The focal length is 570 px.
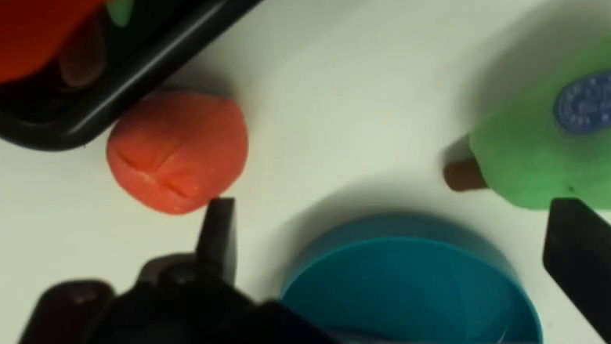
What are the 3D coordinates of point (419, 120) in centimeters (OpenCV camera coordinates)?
(4.5, -2.1, 23.2)

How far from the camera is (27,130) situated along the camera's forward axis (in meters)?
0.219

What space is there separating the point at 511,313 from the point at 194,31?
18.2cm

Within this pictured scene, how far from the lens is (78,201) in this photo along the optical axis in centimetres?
26.8

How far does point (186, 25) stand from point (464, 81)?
0.350 ft

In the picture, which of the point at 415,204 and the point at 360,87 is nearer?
the point at 360,87

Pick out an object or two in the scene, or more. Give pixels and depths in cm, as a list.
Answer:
- pan (407,284): 27.0 cm

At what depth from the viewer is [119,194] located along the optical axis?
26.4cm

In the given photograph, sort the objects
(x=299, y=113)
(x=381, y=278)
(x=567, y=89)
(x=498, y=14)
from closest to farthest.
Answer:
(x=567, y=89) → (x=498, y=14) → (x=299, y=113) → (x=381, y=278)

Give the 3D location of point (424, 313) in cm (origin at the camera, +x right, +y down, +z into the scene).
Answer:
(5.5, 6.6, 27.7)

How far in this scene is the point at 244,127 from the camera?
22.3 cm

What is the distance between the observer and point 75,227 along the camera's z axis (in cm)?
27.6

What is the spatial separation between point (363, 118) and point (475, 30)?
0.054m

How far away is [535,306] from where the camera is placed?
275mm

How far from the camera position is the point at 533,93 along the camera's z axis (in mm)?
193

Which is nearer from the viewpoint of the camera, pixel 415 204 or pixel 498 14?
pixel 498 14

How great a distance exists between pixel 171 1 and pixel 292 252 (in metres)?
0.128

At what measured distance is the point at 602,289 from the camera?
0.137m
